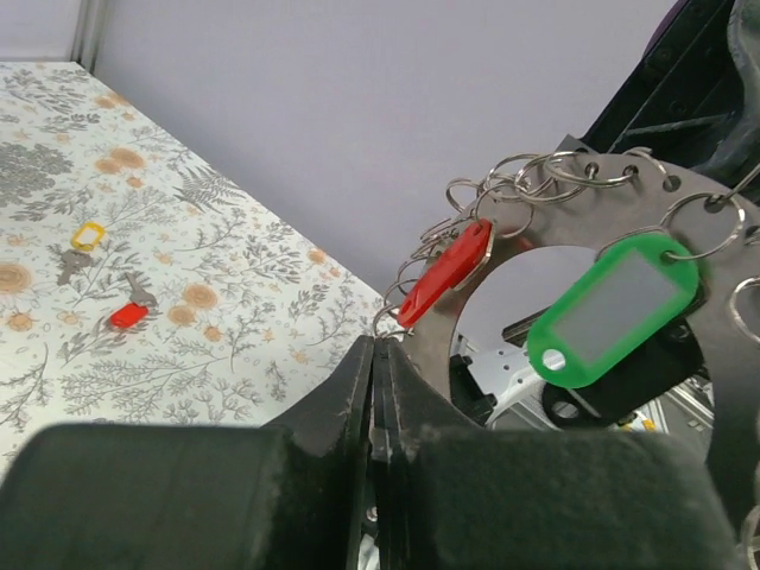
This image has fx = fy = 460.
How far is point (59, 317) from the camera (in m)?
0.432
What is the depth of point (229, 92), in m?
0.739
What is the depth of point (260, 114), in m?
0.739
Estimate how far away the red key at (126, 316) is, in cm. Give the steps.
Physical span ≈ 3.6 cm
Edge pixels: (114, 326), (142, 306)
Span in the image = sqrt((142 - 114)^2 + (326 - 306)^2) = 34 px
Distance from the camera = focal length * physical span / span in the image = 460 * 3.6 / 34 = 48.7 cm
